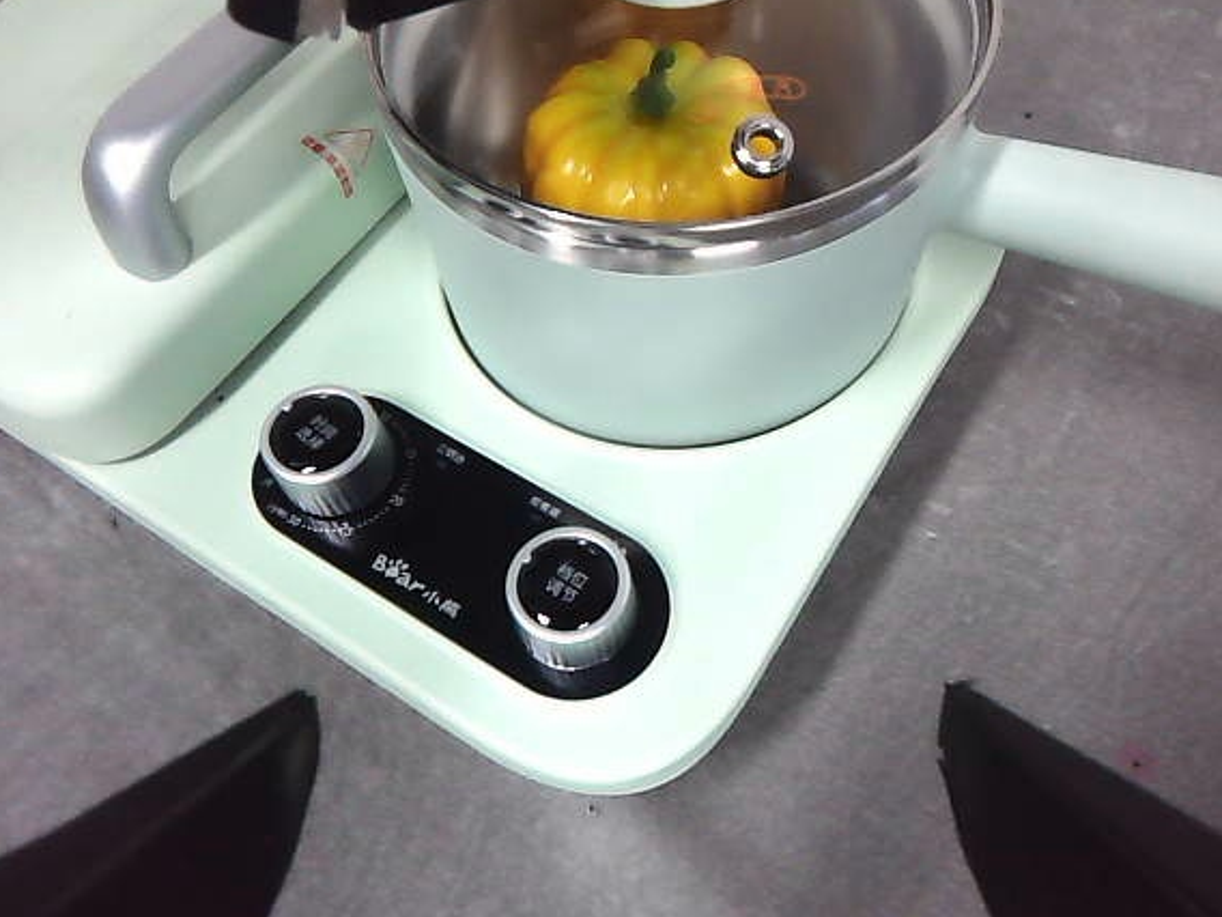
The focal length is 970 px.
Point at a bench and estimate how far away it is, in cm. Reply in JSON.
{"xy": [1126, 446], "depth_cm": 34.6}
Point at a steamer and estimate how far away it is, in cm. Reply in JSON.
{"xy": [674, 295], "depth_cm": 22.7}
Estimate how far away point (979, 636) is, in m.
0.316
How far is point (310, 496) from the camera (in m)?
0.272
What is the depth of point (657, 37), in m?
0.296
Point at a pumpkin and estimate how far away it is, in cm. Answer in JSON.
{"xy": [644, 136], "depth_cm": 27.3}
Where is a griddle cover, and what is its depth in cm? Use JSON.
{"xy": [31, 231], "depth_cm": 29.6}
